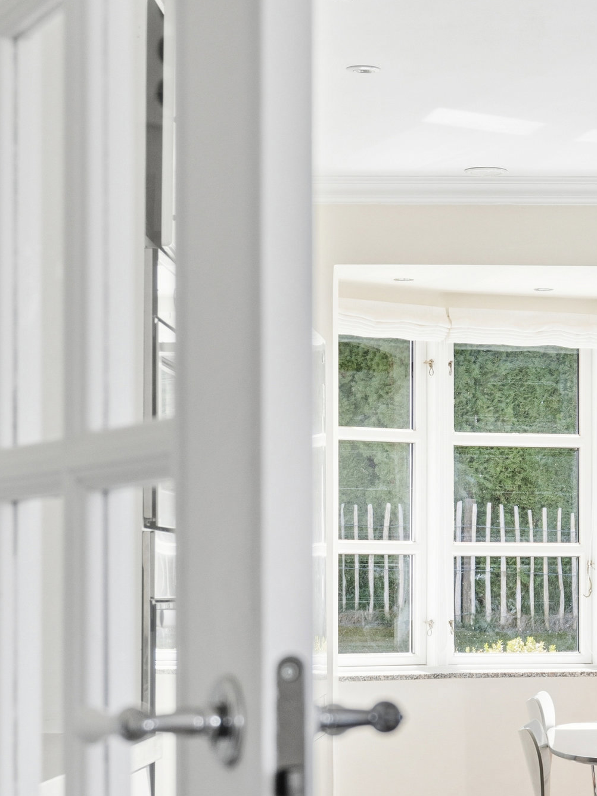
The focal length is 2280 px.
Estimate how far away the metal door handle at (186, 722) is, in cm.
137.0
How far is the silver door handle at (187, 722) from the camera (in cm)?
137.0
